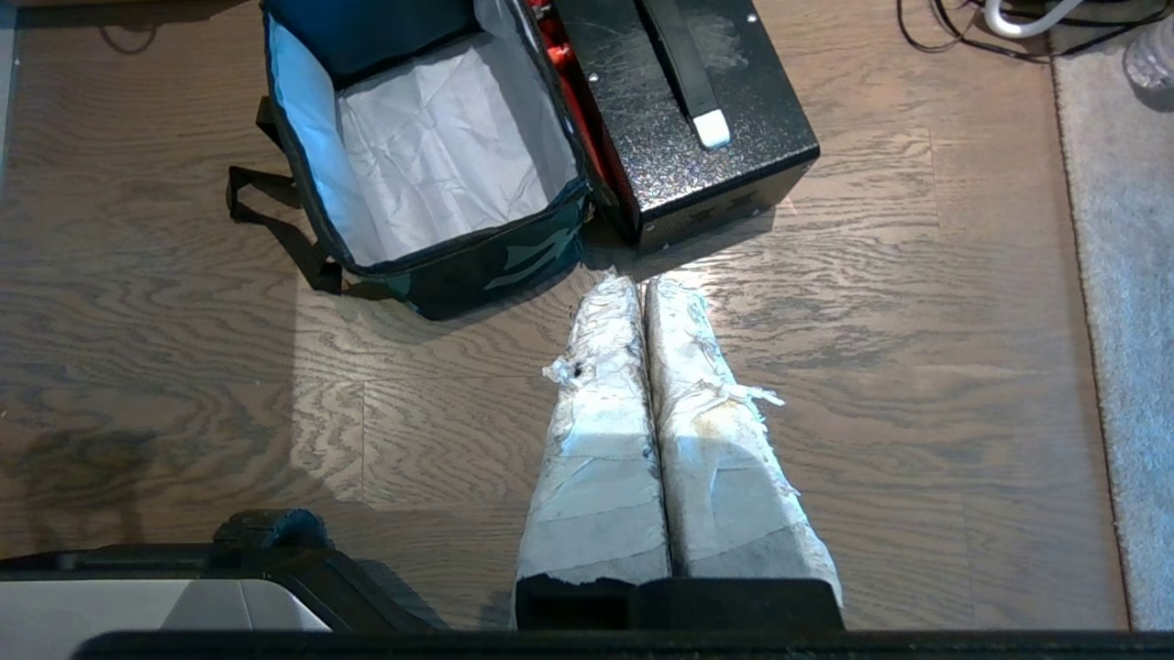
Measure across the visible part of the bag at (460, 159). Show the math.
Actual size: about 24.5 cm
Endpoints: (288, 159), (585, 159)
Size in the image = 585 - 288 = 297 px
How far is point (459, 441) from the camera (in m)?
0.60
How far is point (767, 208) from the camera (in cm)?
59.5
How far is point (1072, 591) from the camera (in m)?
0.56
